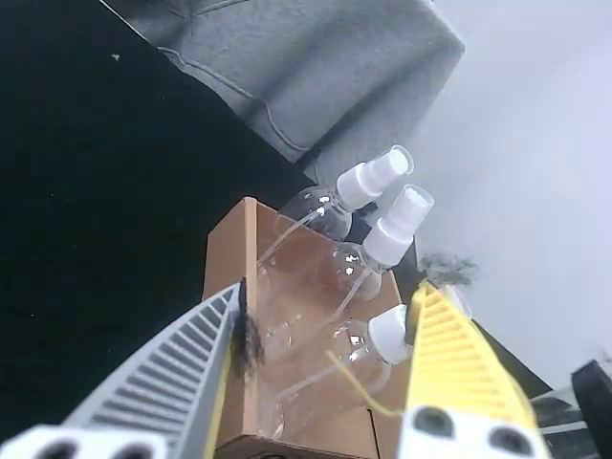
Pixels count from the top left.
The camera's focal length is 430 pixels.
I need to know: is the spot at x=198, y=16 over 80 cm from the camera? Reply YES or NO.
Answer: NO.
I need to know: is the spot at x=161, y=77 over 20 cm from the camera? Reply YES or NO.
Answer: YES.
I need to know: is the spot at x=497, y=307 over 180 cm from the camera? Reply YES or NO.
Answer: NO.
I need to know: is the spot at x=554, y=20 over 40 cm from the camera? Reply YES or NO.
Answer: YES.
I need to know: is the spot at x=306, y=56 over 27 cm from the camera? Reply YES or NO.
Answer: YES.
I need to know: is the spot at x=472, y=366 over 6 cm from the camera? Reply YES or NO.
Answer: YES.
